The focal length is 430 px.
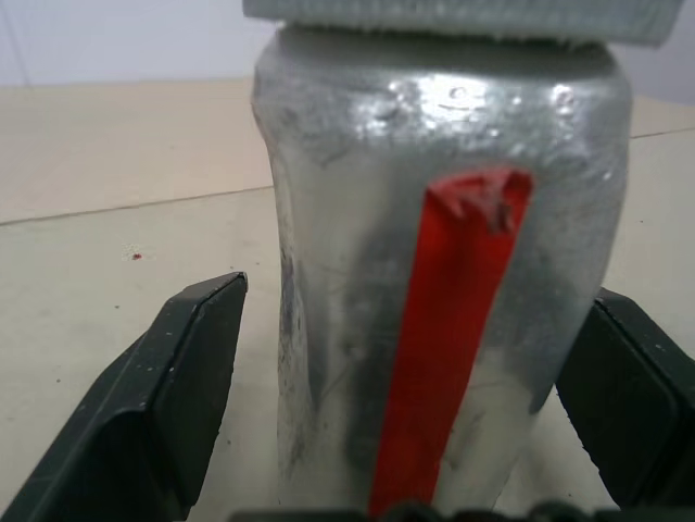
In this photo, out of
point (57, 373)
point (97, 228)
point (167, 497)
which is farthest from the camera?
point (97, 228)

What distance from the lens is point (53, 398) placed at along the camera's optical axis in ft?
0.399

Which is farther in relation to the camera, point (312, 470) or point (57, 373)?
point (57, 373)

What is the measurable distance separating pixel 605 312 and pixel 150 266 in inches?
6.61

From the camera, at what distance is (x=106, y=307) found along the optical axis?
15.8cm

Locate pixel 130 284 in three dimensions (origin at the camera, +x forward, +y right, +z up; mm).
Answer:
(170, -87, -10)

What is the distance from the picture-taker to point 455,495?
0.071 metres

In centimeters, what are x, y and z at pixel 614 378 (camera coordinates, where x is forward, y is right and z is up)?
(6.9, 4.3, -2.0)

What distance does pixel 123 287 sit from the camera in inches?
6.63

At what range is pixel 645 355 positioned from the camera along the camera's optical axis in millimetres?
64

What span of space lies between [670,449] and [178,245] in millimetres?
189

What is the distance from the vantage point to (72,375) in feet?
0.423

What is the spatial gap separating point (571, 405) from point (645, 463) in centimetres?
1.8

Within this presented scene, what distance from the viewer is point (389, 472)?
66 mm

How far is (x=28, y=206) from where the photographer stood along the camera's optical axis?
0.743 feet

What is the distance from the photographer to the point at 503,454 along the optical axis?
0.070 m

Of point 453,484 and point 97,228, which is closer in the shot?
point 453,484

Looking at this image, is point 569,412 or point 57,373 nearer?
point 569,412

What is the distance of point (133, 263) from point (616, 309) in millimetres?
177

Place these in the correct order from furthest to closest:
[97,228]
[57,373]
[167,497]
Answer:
[97,228] > [57,373] > [167,497]

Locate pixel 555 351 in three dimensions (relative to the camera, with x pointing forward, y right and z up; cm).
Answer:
(6.2, 3.0, -1.4)

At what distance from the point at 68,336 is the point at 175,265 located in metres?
0.050

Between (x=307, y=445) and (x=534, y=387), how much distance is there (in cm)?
3.7
